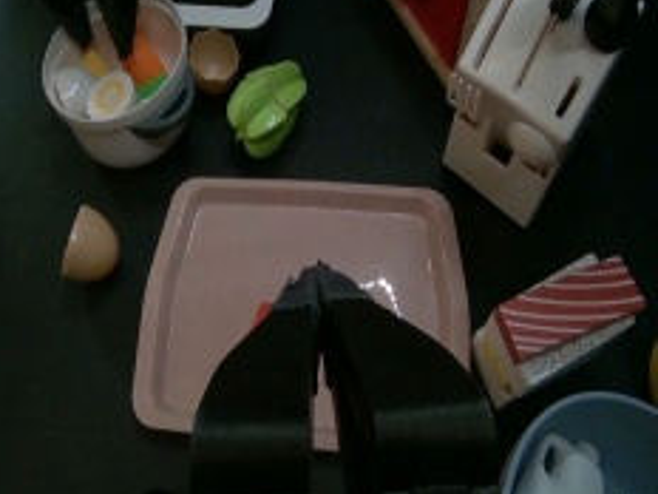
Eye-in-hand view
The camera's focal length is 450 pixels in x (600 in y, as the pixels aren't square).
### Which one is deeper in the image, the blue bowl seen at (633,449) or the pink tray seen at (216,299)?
pink tray

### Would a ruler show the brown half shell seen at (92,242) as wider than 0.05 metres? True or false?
False.

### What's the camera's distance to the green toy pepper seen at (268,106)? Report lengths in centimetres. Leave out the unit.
33.4

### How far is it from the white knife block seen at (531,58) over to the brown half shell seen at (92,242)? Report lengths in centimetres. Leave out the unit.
27.8

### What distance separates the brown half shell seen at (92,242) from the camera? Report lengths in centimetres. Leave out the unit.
29.5

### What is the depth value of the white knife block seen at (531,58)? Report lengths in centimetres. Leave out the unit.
23.5

